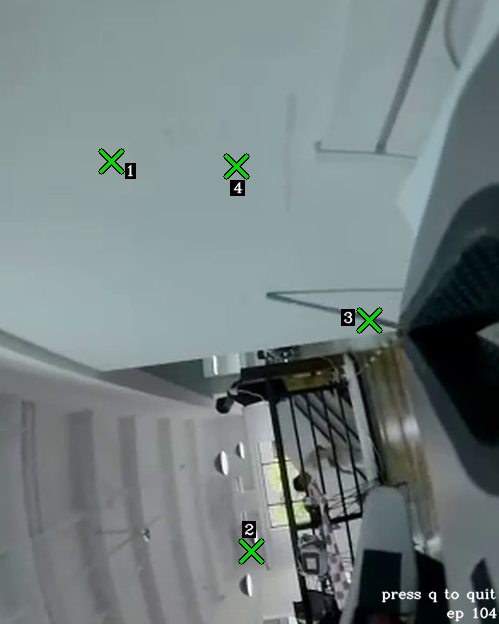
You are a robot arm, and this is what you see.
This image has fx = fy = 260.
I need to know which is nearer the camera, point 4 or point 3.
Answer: point 4
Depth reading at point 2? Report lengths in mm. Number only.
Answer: 4232
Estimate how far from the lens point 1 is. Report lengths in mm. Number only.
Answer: 414
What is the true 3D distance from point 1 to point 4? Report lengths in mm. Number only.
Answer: 230
